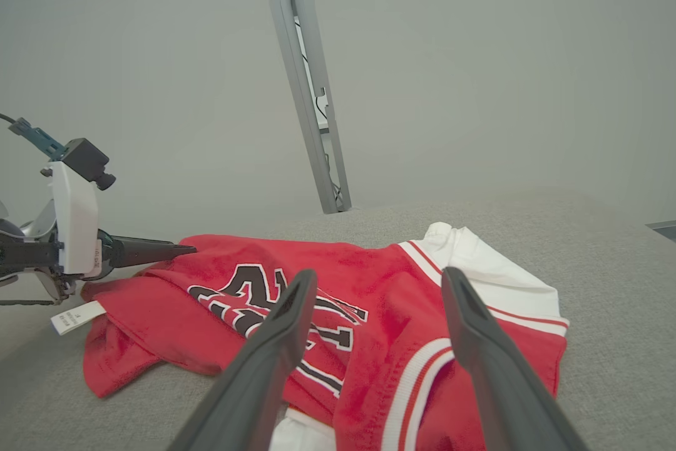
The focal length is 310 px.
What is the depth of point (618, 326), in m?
0.205
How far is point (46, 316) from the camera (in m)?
0.284
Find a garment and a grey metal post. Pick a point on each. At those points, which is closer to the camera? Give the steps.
Garment: pixel (150, 326), depth ≈ 22.4 cm
Grey metal post: pixel (312, 126), depth ≈ 63.0 cm
Compare the depths: 22.4 < 63.0
Closer: garment
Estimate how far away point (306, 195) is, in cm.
69.9
